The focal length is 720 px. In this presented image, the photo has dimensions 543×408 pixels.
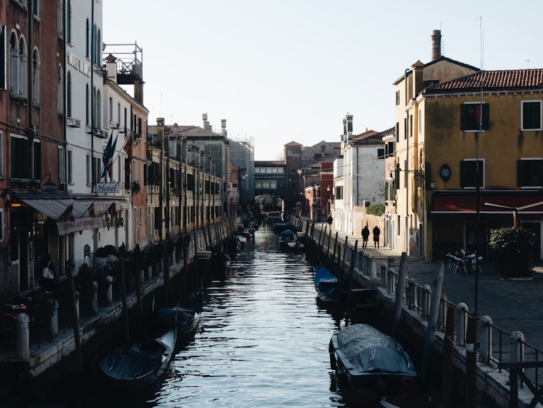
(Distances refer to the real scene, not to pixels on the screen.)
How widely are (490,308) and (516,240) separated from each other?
7390 mm

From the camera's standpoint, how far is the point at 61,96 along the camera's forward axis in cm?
2670

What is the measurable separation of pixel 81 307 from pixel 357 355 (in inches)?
294

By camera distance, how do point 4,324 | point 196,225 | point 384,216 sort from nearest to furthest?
point 4,324, point 384,216, point 196,225

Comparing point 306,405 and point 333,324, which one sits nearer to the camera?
point 306,405

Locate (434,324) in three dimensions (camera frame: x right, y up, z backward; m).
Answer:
(3.64, -2.67, -15.99)

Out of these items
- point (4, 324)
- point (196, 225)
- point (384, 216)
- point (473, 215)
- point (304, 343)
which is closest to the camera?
point (4, 324)

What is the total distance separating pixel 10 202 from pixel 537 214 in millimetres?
23069

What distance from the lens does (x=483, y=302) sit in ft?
68.5

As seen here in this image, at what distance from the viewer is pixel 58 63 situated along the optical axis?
86.2 ft

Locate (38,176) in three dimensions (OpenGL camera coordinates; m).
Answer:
(-7.72, 0.91, -23.87)

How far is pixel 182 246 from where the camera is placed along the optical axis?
40910 mm

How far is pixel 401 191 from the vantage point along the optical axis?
4020cm

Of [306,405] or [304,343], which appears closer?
[306,405]

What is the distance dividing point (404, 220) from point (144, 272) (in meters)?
16.7

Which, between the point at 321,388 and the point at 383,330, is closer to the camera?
the point at 321,388

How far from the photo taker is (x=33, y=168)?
2326 cm

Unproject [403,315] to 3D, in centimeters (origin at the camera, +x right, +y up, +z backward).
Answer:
(386, -324, -2093)

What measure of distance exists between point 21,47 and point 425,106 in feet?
61.8

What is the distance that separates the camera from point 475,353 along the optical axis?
1095 centimetres

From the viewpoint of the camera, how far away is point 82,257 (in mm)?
30133

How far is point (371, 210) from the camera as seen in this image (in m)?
50.5

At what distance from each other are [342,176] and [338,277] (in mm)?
39199
